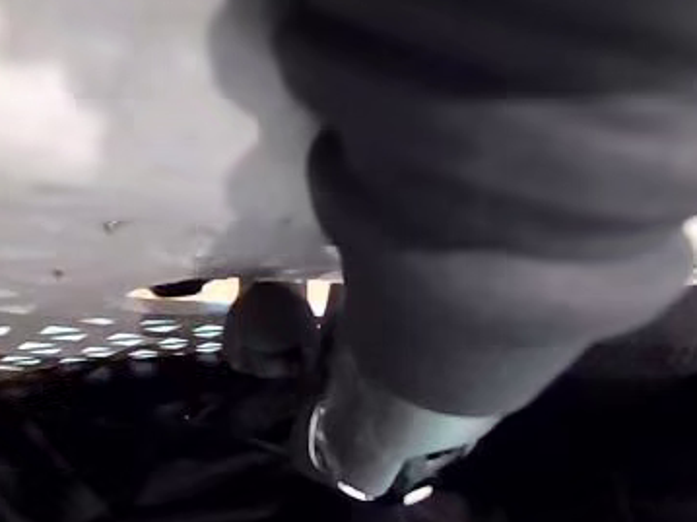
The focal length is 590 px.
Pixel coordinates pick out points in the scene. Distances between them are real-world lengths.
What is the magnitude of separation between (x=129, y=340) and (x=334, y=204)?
9.8cm

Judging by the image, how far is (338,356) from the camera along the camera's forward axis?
9.0cm

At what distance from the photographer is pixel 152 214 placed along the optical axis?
0.080 meters

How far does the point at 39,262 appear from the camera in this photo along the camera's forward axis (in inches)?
3.46

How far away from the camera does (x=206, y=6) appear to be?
0.172ft

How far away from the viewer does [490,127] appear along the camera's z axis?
0.052 metres

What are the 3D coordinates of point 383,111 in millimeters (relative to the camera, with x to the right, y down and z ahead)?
(3, -13, 54)

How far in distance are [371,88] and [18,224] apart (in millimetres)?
53

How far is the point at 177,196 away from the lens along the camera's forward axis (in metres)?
0.078

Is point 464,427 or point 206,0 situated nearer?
point 206,0

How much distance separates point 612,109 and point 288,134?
0.035m

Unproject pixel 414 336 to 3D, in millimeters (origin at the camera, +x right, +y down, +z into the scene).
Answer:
(8, 9, 70)

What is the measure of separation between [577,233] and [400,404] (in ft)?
0.109

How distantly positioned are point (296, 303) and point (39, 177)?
0.056 metres

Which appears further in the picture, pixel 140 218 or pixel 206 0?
pixel 140 218

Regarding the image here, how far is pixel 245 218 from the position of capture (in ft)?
0.285

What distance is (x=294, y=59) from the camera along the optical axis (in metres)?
0.056

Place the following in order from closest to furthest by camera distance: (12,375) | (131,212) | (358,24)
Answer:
(358,24) → (131,212) → (12,375)

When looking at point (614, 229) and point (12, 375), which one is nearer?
point (614, 229)

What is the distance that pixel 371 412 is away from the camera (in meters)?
0.083

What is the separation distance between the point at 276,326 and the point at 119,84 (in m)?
0.062

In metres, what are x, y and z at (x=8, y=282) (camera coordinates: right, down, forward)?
(-0.057, 0.003, 0.092)

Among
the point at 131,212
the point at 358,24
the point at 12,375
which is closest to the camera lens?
the point at 358,24
